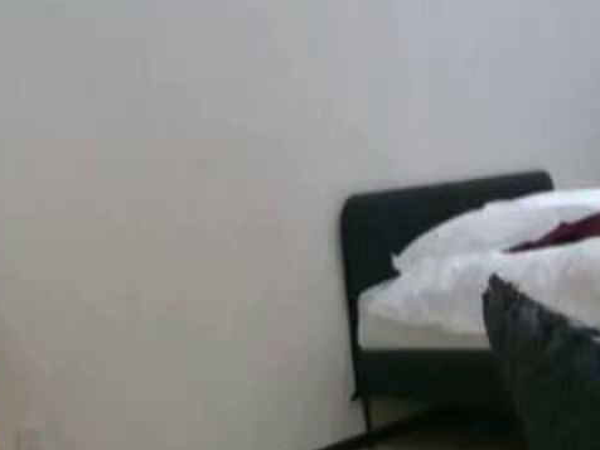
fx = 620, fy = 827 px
[request] Looking at this photo, what's the depth of pixel (170, 8)? (Unit: m) Reply in plain English.
[reply] 2.16 m or so.
[request] Looking at this photo, what's the depth of pixel (333, 20)? (Unit: m) Reply in plain English.
[reply] 2.57 m or so.
[request] Looking at this photo, what's the depth of pixel (502, 115)? (Unit: m) Reply in plain English.
[reply] 3.10 m or so.
[request] Looking at this photo, what's the depth of pixel (445, 328)? (Unit: m) Reply in plain English.
[reply] 2.12 m or so.
